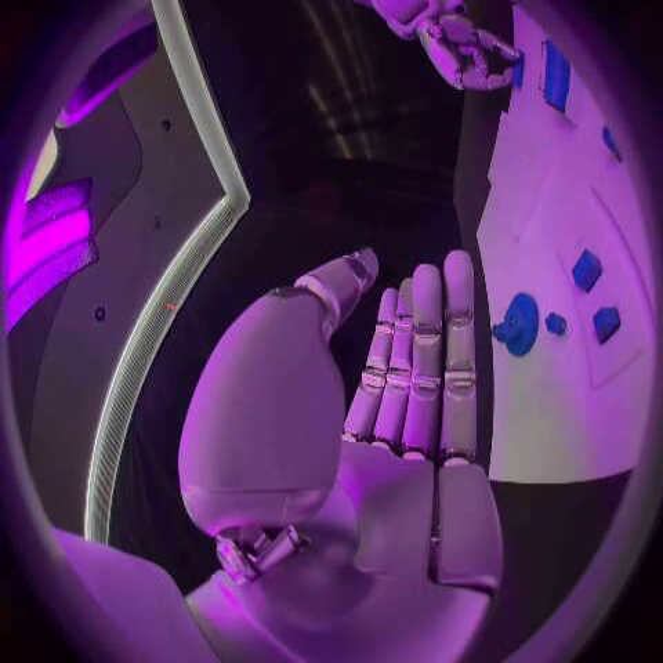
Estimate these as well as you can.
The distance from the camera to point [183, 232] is 1.16 m.
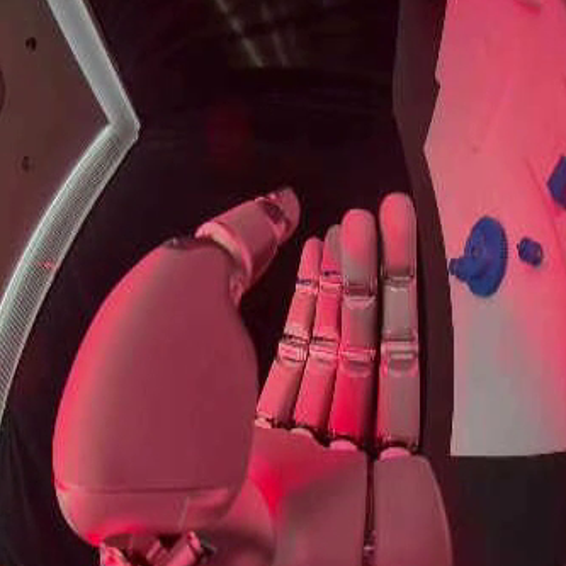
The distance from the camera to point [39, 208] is 0.86 m.
